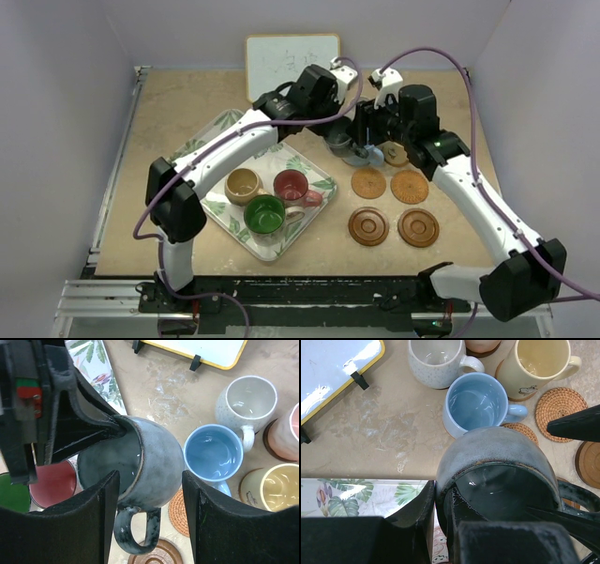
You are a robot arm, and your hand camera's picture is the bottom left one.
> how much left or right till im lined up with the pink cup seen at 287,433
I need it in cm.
20.7 centimetres to the right
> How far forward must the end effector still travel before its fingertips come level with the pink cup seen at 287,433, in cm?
approx. 11.6 centimetres
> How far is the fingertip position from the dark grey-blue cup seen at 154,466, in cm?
approx. 0.7 centimetres
